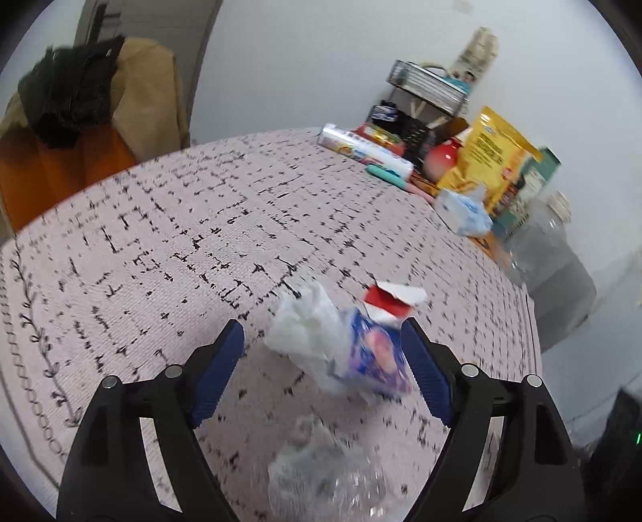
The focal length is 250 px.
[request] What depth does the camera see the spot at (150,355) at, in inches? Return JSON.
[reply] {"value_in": 4.9}
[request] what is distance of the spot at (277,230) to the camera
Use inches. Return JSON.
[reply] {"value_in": 9.9}
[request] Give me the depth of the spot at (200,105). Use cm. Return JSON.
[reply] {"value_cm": 125.3}
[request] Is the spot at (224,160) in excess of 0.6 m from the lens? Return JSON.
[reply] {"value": false}
